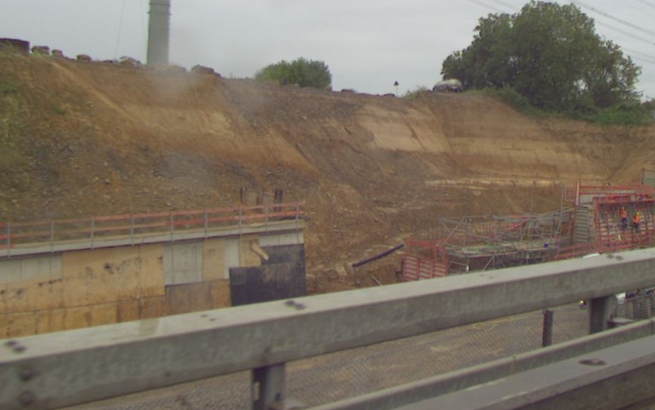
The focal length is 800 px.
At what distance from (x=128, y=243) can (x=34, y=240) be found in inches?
170

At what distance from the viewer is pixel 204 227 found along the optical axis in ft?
136

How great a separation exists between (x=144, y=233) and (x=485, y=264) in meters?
23.2

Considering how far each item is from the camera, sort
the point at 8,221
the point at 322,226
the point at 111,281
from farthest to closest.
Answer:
1. the point at 322,226
2. the point at 111,281
3. the point at 8,221

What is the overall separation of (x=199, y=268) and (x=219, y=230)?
216 centimetres

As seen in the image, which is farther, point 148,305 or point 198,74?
point 198,74

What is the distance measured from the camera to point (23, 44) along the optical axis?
182 feet

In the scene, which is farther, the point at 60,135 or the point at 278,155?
the point at 278,155

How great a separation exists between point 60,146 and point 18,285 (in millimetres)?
10514

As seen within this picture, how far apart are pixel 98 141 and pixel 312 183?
74.0 ft

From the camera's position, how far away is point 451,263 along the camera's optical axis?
2003 inches

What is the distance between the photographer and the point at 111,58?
64.9m

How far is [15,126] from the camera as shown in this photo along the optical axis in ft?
147

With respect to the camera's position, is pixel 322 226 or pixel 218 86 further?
pixel 218 86

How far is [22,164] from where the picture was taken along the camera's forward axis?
42343mm

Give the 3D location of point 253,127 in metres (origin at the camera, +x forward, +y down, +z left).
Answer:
(68.11, -6.37, 6.28)

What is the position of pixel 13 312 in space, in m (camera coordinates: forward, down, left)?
(36.20, 4.51, 13.81)

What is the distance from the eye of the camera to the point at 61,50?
61779mm

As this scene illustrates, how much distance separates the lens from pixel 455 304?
5144 cm

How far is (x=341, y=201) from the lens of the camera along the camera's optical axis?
65905 mm

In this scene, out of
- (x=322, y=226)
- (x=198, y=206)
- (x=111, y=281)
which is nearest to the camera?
(x=111, y=281)

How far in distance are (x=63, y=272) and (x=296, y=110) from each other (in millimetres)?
42946

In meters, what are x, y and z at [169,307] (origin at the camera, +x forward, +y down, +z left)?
(40.59, 4.86, 7.85)
